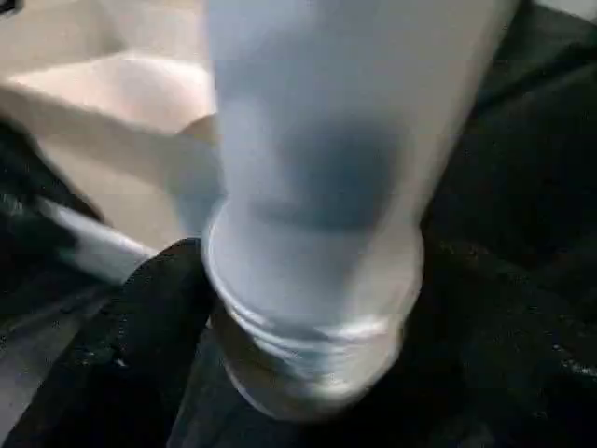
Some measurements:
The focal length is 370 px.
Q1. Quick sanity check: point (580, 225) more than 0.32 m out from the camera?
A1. Nope

